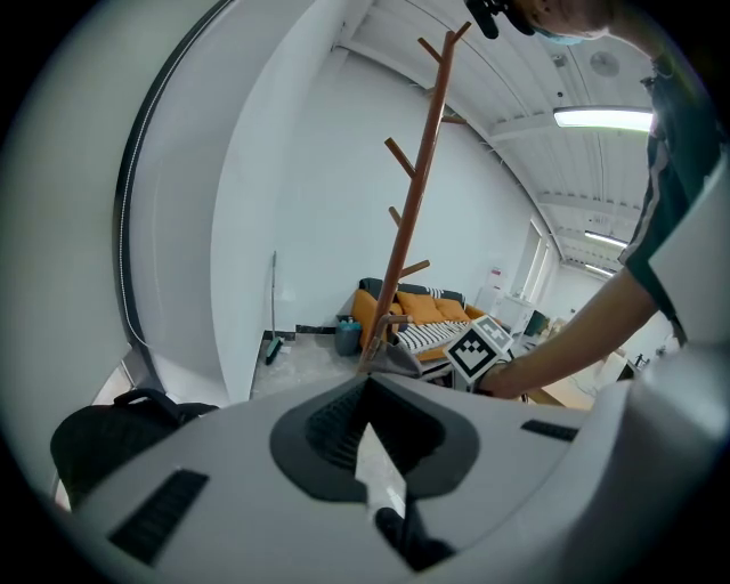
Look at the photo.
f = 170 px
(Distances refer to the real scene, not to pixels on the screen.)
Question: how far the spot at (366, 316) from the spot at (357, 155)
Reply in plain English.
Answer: The spot at (366, 316) and the spot at (357, 155) sit about 1.28 m from each other.

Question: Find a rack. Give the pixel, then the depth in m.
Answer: (415, 193), 0.32 m

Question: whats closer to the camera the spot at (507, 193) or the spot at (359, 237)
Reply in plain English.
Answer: When the spot at (507, 193) and the spot at (359, 237) are compared by distance to the camera, the closer is the spot at (359, 237).

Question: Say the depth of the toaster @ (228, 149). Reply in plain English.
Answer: I'd need a view that shows the toaster, and this one doesn't.

